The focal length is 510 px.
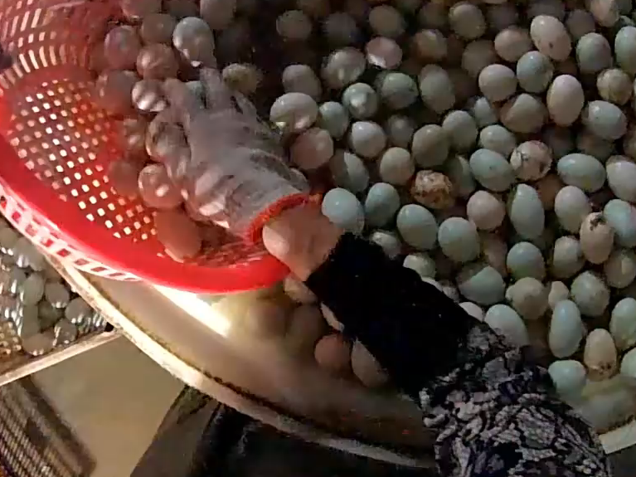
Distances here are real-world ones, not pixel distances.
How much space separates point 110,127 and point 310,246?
269 mm

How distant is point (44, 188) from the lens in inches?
15.87

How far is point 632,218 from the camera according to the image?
44.3 centimetres

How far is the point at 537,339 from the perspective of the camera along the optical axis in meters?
0.46

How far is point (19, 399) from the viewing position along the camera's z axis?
4.117 feet

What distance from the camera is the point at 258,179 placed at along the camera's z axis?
0.38m

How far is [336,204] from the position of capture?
1.569 ft

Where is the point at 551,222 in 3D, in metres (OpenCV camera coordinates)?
(0.246, -0.024, 0.493)

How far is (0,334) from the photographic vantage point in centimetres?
76.0

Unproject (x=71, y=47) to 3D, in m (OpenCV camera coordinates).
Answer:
(-0.257, -0.221, 0.486)

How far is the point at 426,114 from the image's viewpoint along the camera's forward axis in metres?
0.52

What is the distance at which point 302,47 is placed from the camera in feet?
1.67

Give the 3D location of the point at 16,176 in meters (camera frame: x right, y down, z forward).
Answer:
(-0.259, -0.062, 0.387)
